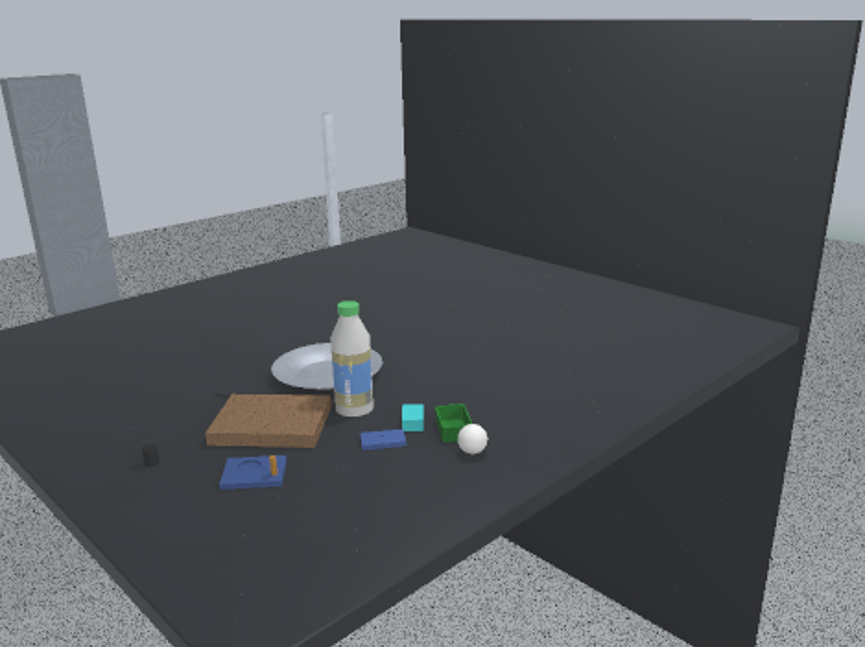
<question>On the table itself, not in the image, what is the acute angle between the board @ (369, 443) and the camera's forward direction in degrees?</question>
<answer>82</answer>
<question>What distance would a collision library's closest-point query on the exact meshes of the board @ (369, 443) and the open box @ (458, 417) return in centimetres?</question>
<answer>5.1</answer>
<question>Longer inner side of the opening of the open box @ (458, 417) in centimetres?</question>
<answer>6.1</answer>
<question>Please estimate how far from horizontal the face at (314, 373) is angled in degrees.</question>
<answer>1</answer>
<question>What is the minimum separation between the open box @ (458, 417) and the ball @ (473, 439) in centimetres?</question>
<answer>1.2</answer>
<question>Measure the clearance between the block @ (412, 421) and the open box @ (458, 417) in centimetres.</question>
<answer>1.8</answer>
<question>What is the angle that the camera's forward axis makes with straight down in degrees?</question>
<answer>68</answer>
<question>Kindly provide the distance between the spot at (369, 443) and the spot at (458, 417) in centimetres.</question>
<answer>14.7</answer>
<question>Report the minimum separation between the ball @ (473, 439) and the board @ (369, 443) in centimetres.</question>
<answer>7.3</answer>
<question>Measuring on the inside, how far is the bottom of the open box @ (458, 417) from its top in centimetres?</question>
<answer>2.1</answer>
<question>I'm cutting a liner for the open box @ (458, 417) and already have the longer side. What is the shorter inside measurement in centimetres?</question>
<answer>3.9</answer>
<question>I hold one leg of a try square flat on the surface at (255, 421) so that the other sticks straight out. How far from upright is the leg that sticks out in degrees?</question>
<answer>0</answer>
